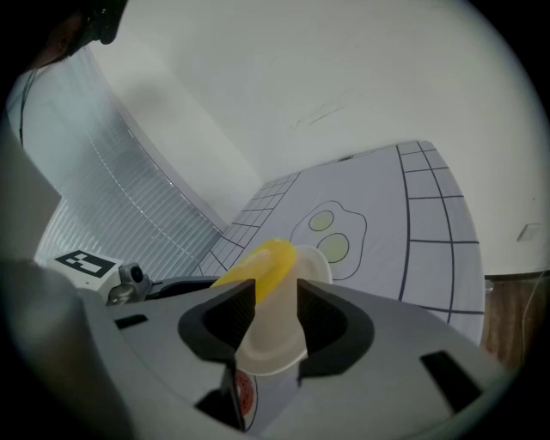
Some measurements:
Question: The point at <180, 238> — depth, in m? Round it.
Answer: 0.41

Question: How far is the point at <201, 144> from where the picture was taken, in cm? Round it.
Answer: 43

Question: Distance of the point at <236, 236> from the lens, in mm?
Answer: 387

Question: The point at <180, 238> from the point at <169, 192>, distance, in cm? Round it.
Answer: 17

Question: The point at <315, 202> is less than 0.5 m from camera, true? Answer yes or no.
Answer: Yes.

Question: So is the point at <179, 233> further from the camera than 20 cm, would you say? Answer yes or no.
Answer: Yes.

